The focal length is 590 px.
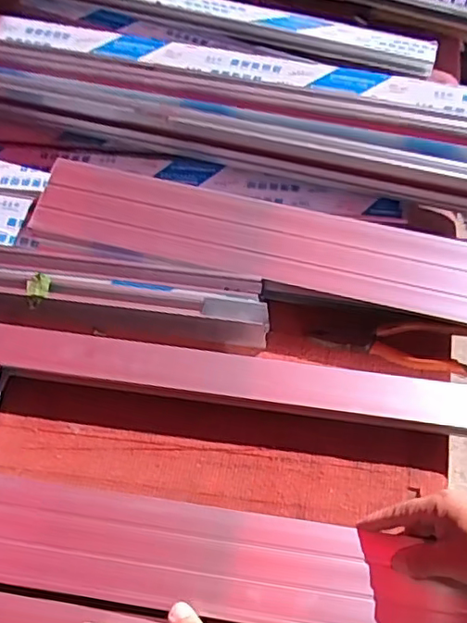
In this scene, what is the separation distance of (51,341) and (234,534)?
272mm

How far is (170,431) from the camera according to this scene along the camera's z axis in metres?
0.584

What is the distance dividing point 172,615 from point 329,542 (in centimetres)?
14.1

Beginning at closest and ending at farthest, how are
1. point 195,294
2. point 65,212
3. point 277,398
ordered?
1. point 277,398
2. point 195,294
3. point 65,212

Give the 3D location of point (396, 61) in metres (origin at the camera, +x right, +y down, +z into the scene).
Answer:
(0.220, -0.326, 0.799)

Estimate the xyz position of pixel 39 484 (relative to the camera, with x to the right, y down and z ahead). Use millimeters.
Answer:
(-174, 161, 549)

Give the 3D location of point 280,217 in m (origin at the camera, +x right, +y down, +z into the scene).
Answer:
(0.053, -0.097, 0.642)

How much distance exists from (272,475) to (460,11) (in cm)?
68.5

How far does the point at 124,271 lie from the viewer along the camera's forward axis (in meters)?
0.643

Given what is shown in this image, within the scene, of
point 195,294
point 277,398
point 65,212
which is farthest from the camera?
point 65,212

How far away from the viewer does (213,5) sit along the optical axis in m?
0.898

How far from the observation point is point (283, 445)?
0.560m

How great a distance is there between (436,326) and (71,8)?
699mm

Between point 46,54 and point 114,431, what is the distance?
49.6cm

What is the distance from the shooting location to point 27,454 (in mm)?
591

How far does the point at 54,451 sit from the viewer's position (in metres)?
0.589

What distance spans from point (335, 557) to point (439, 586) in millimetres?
90

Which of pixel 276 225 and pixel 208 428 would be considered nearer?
pixel 208 428

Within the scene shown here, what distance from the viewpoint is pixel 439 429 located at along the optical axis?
0.530m

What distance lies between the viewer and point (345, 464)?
1.783 feet

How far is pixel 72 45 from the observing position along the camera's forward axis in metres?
0.802

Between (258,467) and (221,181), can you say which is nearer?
(258,467)
